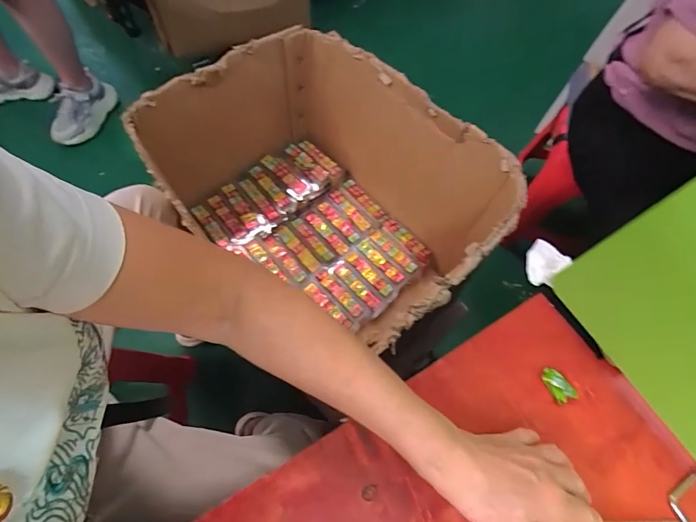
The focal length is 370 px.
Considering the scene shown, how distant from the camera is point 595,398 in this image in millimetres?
379

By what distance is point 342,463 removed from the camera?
341 millimetres

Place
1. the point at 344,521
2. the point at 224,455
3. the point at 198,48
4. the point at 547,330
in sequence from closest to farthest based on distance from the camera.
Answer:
the point at 344,521
the point at 547,330
the point at 224,455
the point at 198,48

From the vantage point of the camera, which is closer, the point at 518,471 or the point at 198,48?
the point at 518,471

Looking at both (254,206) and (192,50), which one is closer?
(254,206)

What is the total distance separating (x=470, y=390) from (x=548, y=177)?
88.2cm

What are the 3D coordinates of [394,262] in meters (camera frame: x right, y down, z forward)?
(0.099, 0.004, 0.788)

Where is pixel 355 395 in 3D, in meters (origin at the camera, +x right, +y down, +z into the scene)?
(0.005, 0.101, 0.276)

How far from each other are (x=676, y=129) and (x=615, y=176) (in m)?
0.18

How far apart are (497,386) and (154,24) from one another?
5.863 feet

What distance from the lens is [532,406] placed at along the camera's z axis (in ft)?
1.21

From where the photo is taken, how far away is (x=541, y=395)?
1.228 ft

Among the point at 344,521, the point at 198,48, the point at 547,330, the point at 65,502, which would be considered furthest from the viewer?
the point at 198,48

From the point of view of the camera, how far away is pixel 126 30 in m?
1.57

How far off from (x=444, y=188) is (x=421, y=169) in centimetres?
6.2

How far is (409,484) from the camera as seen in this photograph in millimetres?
336

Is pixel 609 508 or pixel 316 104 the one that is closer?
pixel 609 508

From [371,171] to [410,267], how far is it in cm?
24.2

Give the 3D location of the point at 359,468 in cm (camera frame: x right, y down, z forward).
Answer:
(1.0, 19.1, 33.9)

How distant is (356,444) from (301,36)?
64.1 centimetres

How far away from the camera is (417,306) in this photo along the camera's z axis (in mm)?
455

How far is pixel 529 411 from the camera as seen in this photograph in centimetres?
36.7

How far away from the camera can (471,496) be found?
26.0 centimetres
